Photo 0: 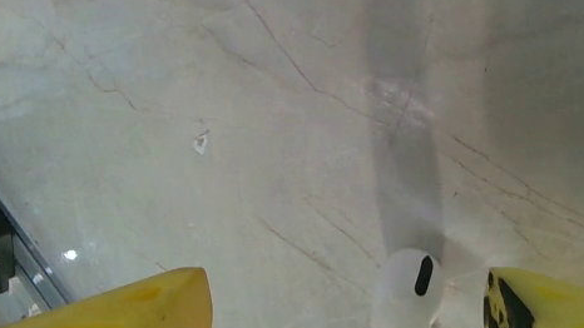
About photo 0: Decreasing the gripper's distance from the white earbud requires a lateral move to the right.
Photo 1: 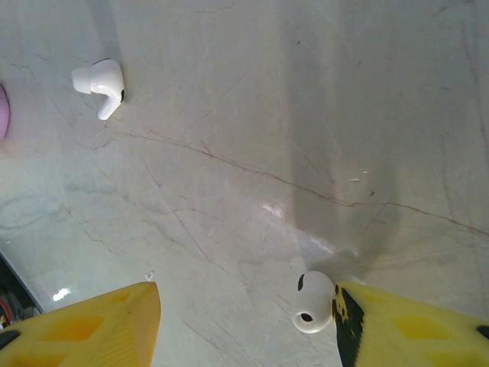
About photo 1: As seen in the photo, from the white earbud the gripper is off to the right.
